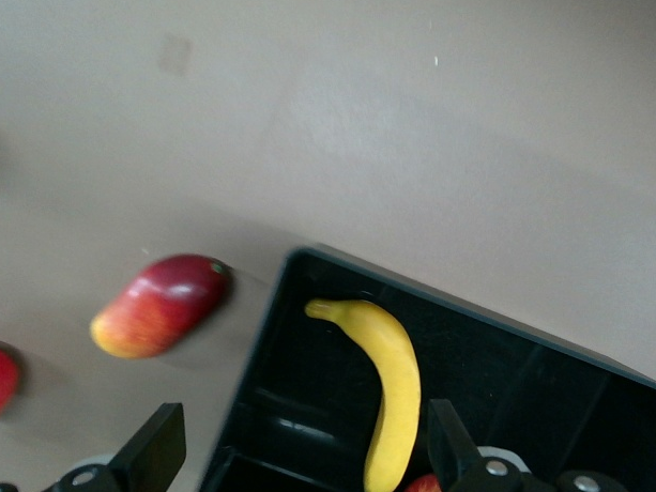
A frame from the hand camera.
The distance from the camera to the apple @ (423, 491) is 36 cm.
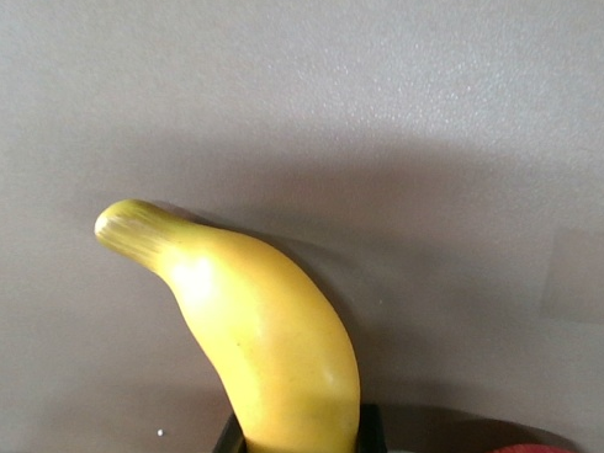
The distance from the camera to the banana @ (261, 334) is 13 cm.
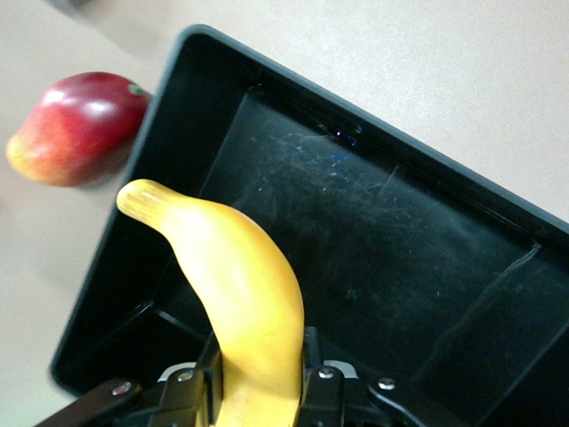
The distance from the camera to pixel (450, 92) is 24 cm.
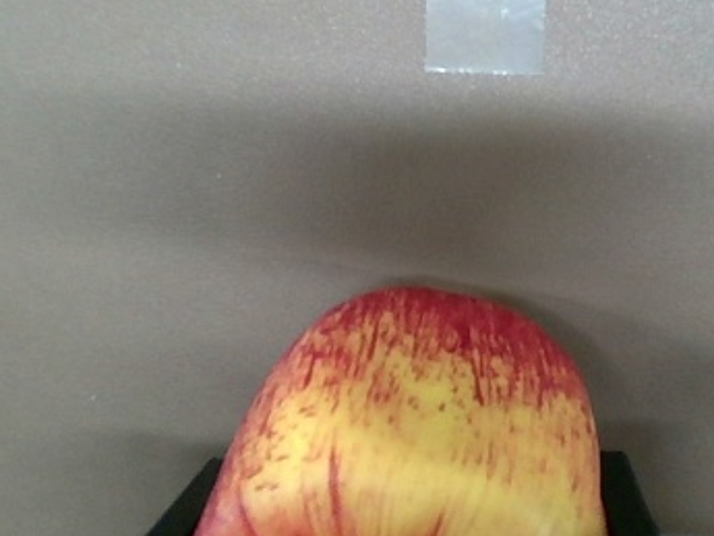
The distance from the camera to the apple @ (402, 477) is 11 cm.
